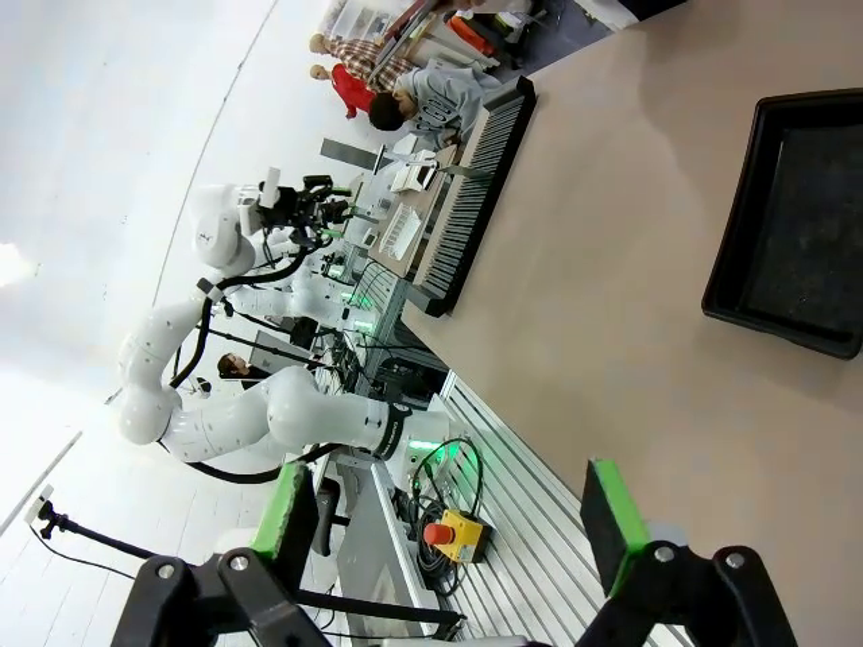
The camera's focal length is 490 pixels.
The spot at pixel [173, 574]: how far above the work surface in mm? 311 mm
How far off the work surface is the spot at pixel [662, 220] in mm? 0 mm
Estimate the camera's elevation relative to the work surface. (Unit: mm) 305 mm
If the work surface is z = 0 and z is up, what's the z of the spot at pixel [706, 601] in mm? 207 mm
